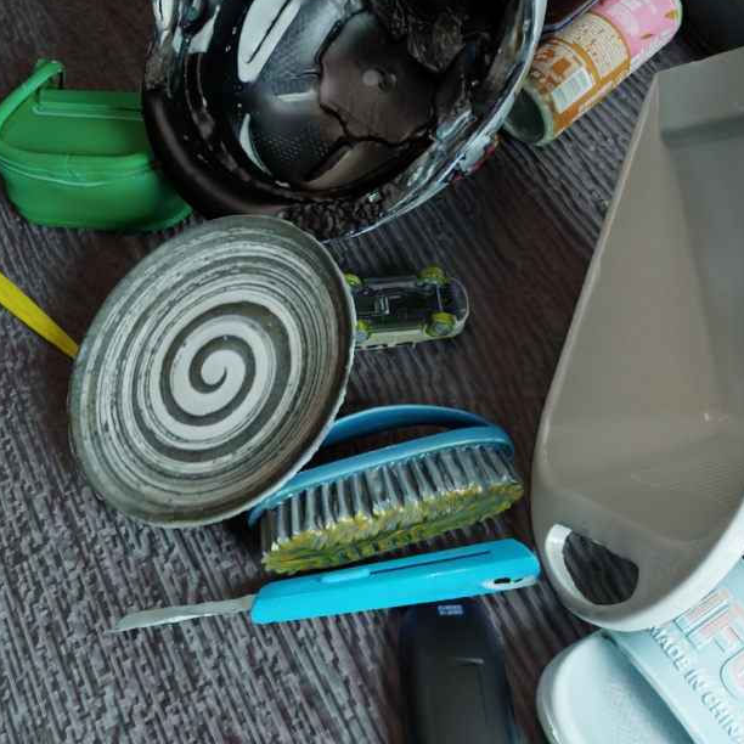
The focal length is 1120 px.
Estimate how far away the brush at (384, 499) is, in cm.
58.3
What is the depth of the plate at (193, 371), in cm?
60.2
